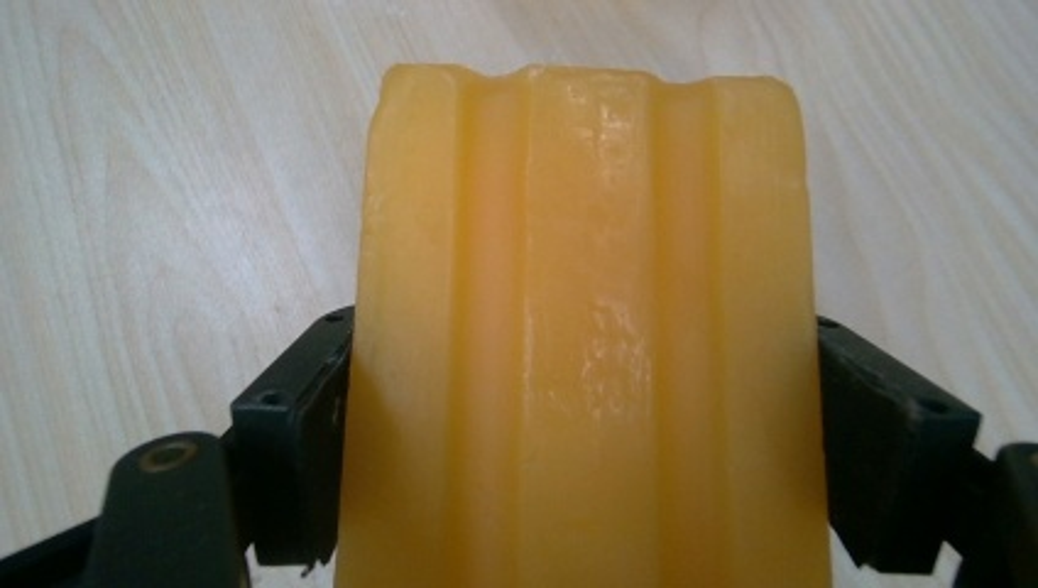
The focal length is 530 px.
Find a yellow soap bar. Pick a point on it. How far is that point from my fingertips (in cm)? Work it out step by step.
Where the fingertips would meet: at (560, 324), depth ≈ 11.2 cm
Yellow soap bar: at (586, 412), depth ≈ 7.3 cm
Forward = object depth - fingertip depth = 7.3 - 11.2 = -3.9 cm
Right of the fingertips ≈ 0.1 cm
Down from the fingertips ≈ 1.0 cm
Total distance = √(forward² + right² + down²) = √((-3.9)² + 0.1² + 1.0²) = 4.0 cm
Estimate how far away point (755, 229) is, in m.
0.078
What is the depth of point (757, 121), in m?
0.081
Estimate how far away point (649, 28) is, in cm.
16.3
